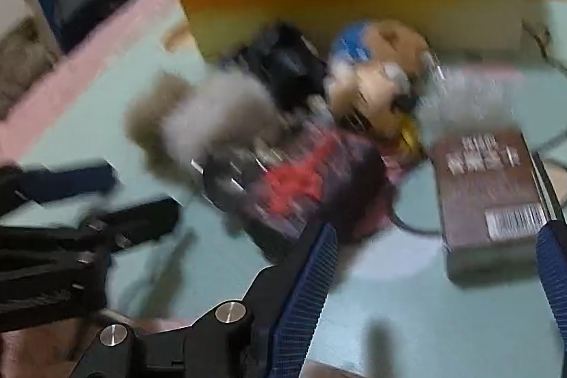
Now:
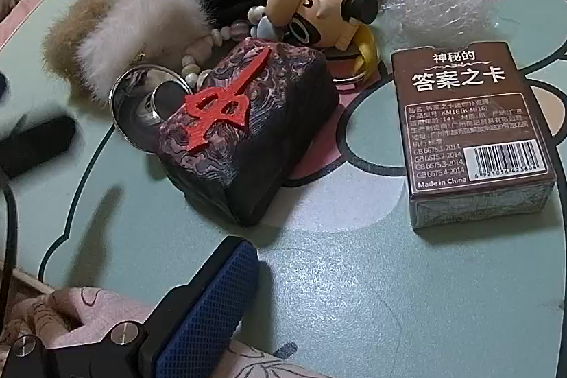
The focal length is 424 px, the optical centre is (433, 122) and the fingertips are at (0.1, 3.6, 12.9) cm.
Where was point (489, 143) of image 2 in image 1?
[505, 209]
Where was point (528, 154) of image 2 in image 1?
[535, 216]
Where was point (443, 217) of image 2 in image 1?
[471, 267]
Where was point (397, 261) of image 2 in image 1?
[434, 301]
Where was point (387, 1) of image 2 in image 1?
[426, 98]
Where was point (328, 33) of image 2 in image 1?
[378, 123]
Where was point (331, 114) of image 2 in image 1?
[382, 188]
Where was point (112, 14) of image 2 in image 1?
[193, 98]
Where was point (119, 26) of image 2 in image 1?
[202, 110]
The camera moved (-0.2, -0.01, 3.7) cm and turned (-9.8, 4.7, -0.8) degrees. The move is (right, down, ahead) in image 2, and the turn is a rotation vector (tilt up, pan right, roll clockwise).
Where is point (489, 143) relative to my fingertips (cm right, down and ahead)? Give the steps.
Match in image 1: (505, 209)
Lens distortion: too large to triangulate
Depth by eye ~ 11.4 cm
Right of the camera = (x - centre x) * depth / focal length = (489 - 433) * 11.4 / 424 = 1.5 cm
Down from the camera = (y - centre y) * depth / focal length = (143 - 122) * 11.4 / 424 = 0.6 cm
From the fingertips = (right, down, depth) - fingertips = (1.5, 0.6, 11.4) - (0.1, 3.6, 12.9) = (1.4, -3.0, -1.5) cm
Would the fingertips close on that exact spot? no
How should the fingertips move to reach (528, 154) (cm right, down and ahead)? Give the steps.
Match in image 1: (535, 216)
Lens distortion: too large to triangulate
Depth by eye ~ 11.2 cm
Right of the camera = (x - centre x) * depth / focal length = (528 - 433) * 11.2 / 424 = 2.5 cm
Down from the camera = (y - centre y) * depth / focal length = (154 - 122) * 11.2 / 424 = 0.8 cm
From the fingertips = (right, down, depth) - fingertips = (2.5, 0.8, 11.2) - (0.1, 3.6, 12.9) = (2.4, -2.8, -1.7) cm
Would the fingertips close on that exact spot? no
